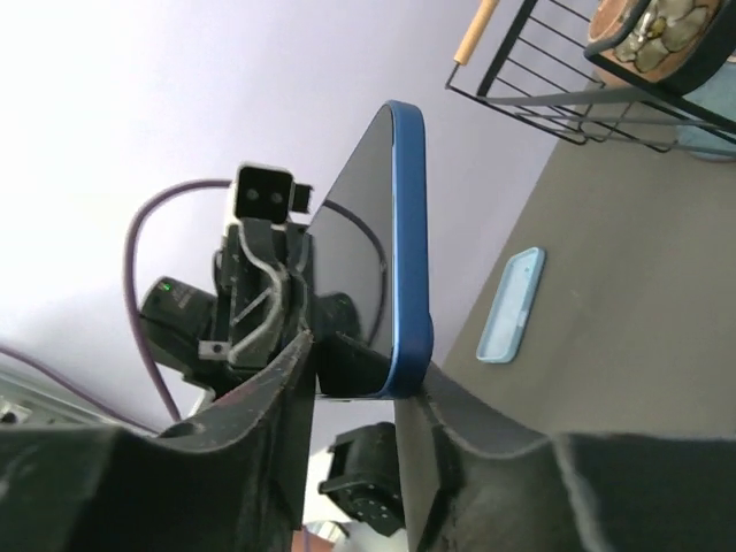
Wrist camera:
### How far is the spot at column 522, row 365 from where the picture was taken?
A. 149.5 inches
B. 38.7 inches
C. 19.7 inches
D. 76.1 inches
C

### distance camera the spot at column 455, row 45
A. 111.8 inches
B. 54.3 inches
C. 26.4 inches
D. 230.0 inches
C

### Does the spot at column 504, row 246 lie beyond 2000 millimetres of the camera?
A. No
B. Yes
A

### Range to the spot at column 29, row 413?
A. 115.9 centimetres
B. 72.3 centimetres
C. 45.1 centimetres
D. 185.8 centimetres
B

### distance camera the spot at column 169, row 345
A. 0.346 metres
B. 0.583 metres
A

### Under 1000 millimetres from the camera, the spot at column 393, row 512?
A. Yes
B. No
A

